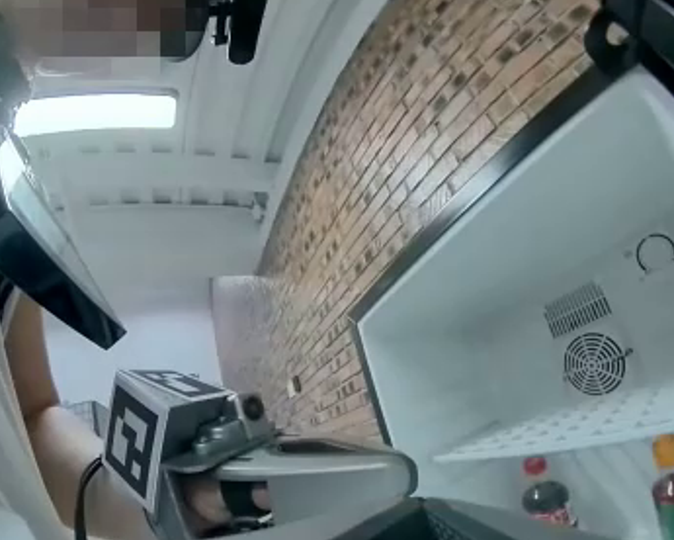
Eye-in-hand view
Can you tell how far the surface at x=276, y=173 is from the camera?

78.0 inches

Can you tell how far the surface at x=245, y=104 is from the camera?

62.2 inches

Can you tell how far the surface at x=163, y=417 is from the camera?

5.3 inches

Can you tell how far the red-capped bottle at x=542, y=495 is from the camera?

8.5 inches

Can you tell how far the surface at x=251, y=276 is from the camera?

101.9 inches

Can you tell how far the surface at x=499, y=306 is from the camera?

14.6 inches

